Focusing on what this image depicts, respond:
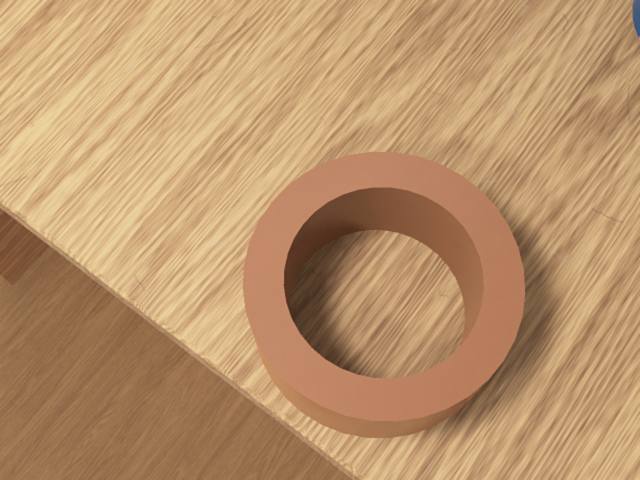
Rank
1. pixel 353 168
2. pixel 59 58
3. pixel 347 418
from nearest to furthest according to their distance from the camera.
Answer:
pixel 347 418 < pixel 353 168 < pixel 59 58

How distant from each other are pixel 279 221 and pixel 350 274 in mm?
56

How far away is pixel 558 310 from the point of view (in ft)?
1.230

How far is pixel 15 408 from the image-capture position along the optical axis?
4.186ft

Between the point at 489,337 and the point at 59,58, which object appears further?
the point at 59,58

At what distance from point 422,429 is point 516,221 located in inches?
4.07

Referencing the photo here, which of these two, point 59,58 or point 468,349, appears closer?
point 468,349

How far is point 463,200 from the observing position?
341 millimetres

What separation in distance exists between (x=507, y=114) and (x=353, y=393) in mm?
165

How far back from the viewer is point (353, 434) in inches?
13.97

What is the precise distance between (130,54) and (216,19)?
0.045m

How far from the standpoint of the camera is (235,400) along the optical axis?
1.277m

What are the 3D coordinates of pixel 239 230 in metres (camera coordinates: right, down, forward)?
(-0.036, -0.004, 0.388)

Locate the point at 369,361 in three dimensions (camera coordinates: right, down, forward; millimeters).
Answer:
(21, 51, 368)

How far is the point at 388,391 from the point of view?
1.035 feet

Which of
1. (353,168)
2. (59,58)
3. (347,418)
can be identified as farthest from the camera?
(59,58)

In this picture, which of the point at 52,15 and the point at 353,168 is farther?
the point at 52,15

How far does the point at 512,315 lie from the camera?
1.065 feet

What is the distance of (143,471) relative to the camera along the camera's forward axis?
4.081 ft

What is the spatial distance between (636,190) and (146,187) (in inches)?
8.76

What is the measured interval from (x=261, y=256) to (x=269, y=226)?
0.50 inches

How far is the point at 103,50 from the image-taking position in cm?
42.1

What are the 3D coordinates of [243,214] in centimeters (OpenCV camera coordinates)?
(-3.4, -1.1, 39.1)
